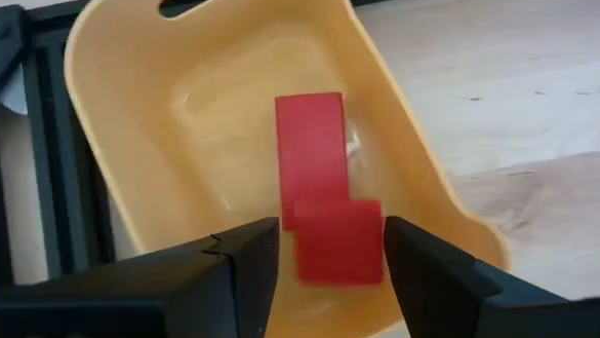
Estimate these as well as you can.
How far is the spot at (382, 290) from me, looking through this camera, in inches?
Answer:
5.9 inches
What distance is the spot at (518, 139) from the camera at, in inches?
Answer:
6.4 inches
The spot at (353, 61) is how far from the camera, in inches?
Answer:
5.7 inches
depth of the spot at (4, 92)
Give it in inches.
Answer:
6.2 inches
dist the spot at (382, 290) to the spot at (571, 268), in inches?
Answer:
3.6 inches
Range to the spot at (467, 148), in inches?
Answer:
6.4 inches
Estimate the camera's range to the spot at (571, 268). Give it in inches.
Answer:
6.1 inches
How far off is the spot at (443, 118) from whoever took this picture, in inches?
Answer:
6.5 inches
